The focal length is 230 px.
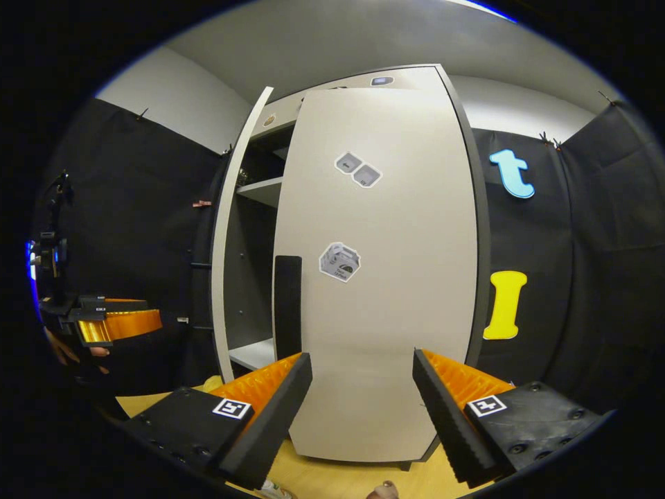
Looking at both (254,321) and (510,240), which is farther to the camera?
(510,240)

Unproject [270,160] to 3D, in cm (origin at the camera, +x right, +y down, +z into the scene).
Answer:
(-18.8, -29.4, 58.5)

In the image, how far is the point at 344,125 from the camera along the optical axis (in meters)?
0.309

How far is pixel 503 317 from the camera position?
0.648m

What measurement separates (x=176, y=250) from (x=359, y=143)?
0.998m

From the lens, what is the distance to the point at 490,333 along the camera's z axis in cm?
66.4

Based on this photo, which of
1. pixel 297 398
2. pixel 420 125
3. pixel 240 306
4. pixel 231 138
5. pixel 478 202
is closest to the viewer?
pixel 297 398

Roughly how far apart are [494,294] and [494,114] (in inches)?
44.31

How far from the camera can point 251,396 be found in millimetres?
82

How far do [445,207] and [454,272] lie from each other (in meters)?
0.094

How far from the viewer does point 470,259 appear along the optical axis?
0.764 feet

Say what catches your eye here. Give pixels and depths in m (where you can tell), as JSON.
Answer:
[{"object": "cabinet", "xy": [391, 277]}, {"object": "shelf", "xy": [263, 190], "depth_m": 0.487}, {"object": "pale wooden floor", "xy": [357, 478]}]

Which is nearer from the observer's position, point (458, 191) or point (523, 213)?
point (458, 191)

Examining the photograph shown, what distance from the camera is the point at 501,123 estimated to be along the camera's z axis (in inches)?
29.32

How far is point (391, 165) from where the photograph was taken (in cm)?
27.7

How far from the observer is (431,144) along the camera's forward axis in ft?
0.864

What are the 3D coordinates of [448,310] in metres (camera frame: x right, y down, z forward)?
(0.140, 0.084, 0.234)

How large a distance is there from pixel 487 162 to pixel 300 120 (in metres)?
0.864
